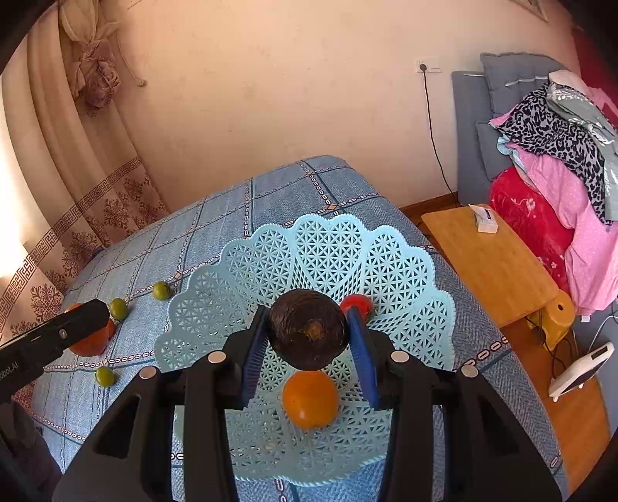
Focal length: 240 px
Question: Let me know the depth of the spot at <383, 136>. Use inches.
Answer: 42.9

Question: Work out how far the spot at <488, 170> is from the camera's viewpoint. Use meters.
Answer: 0.964

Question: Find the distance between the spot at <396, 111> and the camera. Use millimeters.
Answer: 1010

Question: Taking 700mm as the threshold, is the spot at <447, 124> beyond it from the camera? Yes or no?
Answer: yes

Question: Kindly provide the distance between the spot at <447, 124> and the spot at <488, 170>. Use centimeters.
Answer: 36.3

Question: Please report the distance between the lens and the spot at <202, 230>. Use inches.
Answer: 16.0

